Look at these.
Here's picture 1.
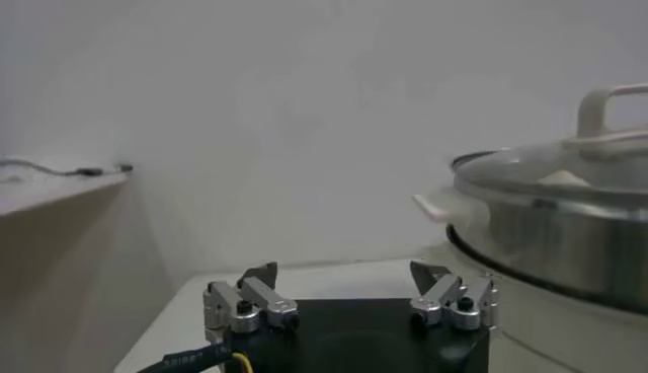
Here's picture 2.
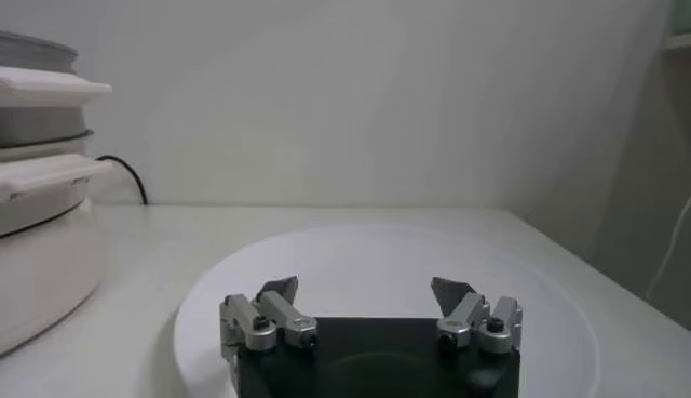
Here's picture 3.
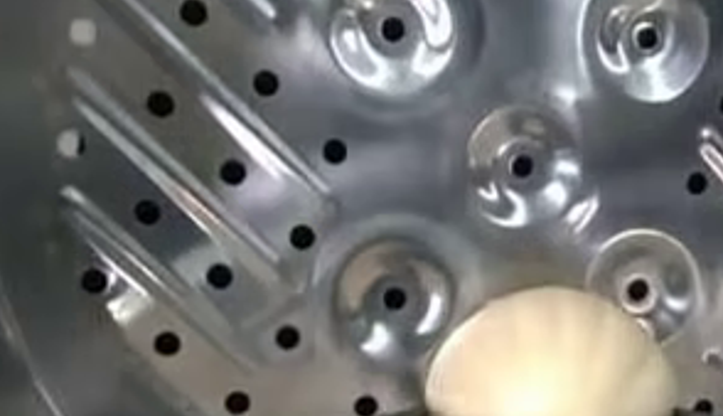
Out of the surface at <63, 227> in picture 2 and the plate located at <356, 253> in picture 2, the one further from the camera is the plate located at <356, 253> in picture 2.
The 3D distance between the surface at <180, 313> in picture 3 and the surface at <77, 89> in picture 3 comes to 2.4 in.
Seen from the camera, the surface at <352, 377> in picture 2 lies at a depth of 4.9 in.
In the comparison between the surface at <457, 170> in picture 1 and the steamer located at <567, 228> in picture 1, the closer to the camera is the steamer located at <567, 228> in picture 1.
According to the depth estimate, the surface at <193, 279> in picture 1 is 24.4 in from the camera.
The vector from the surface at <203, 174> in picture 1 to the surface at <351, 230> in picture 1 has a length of 11.7 in.
